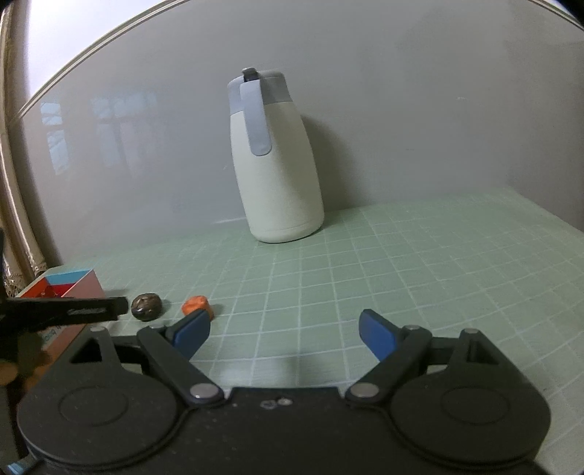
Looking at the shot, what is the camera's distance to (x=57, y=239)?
0.64 metres

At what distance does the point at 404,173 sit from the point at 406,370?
49.8 centimetres

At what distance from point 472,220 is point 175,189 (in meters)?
0.57

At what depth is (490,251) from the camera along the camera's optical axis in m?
0.27

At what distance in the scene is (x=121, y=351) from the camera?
79mm

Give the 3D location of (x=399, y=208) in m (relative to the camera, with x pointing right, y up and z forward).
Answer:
(0.208, 0.074, 0.459)

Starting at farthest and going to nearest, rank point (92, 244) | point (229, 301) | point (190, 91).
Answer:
1. point (92, 244)
2. point (190, 91)
3. point (229, 301)

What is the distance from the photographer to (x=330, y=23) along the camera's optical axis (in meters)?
0.38

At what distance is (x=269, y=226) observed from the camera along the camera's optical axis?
41.7 centimetres

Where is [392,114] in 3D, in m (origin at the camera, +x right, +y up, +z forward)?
(0.204, 0.254, 0.440)

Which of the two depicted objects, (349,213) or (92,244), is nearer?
(349,213)

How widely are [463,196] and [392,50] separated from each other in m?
0.32

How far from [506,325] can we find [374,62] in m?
0.48

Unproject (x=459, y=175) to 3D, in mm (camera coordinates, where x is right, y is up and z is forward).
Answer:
(362, 153, 466)

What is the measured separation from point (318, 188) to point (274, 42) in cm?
30.4

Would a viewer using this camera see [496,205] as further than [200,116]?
No

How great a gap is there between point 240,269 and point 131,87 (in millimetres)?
486

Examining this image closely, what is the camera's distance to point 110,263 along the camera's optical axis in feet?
1.74

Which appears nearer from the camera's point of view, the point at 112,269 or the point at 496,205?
the point at 496,205

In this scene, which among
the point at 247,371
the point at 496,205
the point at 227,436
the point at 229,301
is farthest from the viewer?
the point at 496,205

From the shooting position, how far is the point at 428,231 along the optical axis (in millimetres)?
356

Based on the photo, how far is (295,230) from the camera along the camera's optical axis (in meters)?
0.41

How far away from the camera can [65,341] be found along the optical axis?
257mm
